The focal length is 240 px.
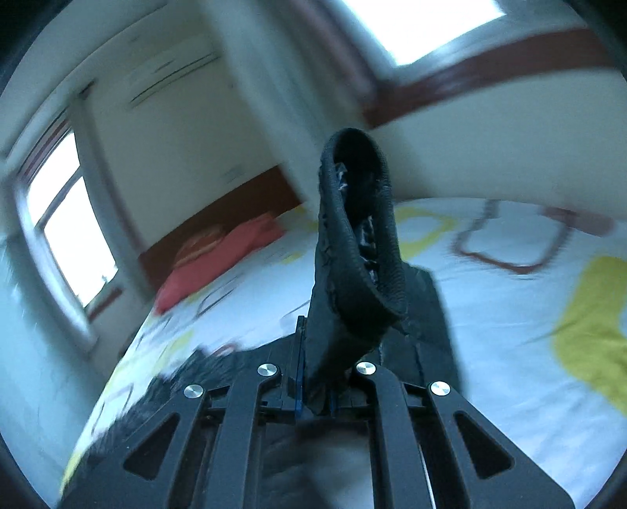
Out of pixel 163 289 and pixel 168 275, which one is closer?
pixel 163 289

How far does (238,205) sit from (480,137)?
152.5cm

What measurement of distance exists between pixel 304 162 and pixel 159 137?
1465mm

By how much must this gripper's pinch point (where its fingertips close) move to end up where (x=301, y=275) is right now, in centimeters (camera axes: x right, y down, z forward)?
(-4.4, -0.7, 51.8)

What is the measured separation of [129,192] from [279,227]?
1.316m

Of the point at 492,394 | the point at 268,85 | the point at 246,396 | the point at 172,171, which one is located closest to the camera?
the point at 246,396

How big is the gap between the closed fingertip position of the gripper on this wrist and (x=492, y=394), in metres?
0.190

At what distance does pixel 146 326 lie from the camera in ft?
3.520

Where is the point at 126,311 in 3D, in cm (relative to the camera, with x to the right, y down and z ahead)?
(-163.9, 40.6, 155.6)

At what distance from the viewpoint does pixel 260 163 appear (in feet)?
5.304

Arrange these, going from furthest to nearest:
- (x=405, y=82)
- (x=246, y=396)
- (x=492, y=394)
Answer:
(x=405, y=82) → (x=492, y=394) → (x=246, y=396)

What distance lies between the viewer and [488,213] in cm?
39.7

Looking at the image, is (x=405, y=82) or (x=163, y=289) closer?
(x=405, y=82)

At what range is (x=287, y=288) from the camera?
2.024 ft

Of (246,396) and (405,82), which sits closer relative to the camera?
(246,396)

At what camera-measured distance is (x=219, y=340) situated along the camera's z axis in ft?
1.776

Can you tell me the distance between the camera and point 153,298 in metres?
1.533

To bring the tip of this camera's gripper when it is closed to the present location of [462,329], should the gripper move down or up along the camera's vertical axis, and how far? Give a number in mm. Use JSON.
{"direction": "down", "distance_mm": 42}

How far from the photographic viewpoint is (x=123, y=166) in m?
1.308

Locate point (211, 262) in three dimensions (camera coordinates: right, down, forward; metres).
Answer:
(-0.562, -0.009, 1.192)

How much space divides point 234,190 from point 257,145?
1.222 ft

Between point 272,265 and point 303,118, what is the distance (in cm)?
52.2

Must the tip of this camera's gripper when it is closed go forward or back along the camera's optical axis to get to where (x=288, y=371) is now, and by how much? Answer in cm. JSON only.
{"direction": "back", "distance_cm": 4.8}

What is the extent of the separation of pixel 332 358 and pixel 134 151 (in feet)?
6.868

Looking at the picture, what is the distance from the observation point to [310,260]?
2.337 feet

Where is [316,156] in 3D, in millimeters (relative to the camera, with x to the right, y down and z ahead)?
(-4, -340, 704)

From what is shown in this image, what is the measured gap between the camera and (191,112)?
1356 millimetres
